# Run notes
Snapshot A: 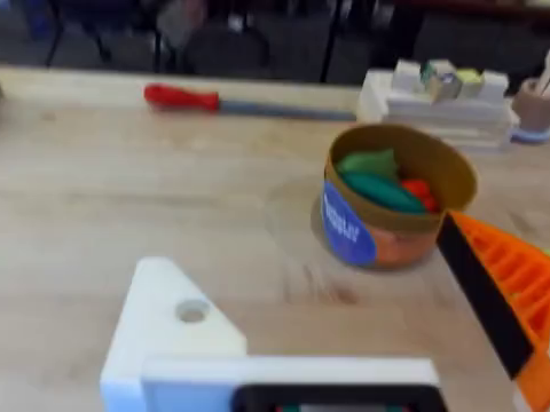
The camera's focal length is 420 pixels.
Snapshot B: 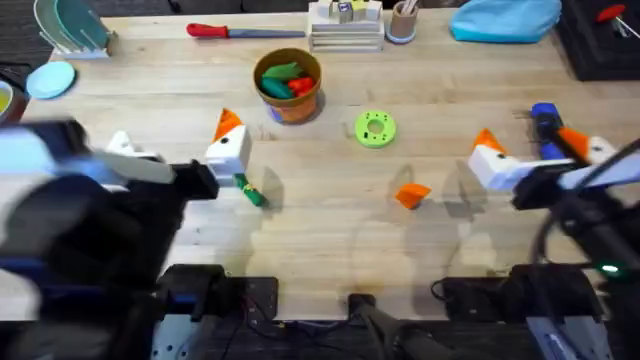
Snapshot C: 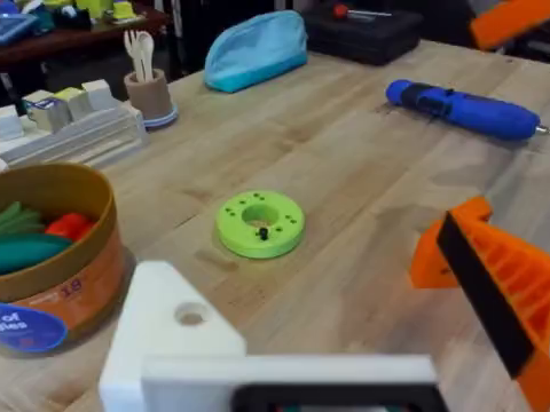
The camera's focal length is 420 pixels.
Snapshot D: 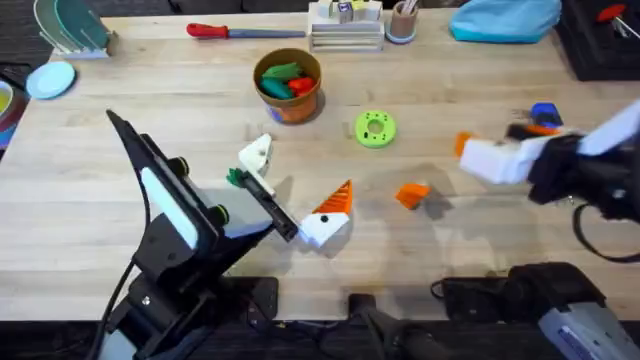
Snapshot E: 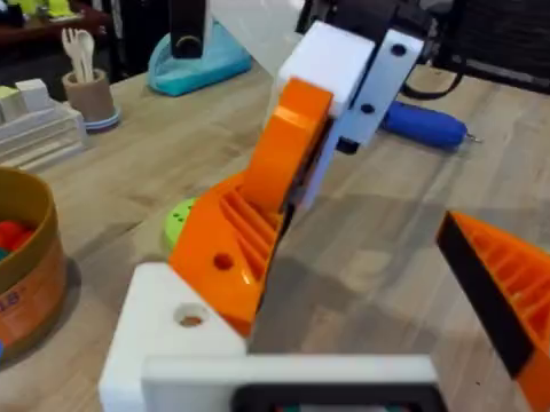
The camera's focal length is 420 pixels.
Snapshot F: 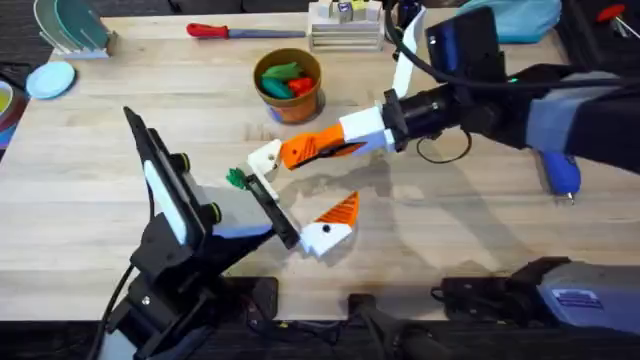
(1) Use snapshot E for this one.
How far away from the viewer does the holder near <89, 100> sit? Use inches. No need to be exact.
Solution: 22 inches.
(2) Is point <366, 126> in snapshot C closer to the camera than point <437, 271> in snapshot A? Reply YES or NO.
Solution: NO.
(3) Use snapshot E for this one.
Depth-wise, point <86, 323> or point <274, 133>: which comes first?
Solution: Point <274, 133>.
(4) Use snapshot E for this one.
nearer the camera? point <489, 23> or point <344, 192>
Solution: Point <344, 192>.
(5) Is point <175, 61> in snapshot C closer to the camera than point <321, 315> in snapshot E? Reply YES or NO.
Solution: NO.
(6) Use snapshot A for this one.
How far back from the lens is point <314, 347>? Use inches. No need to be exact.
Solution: 15 inches.
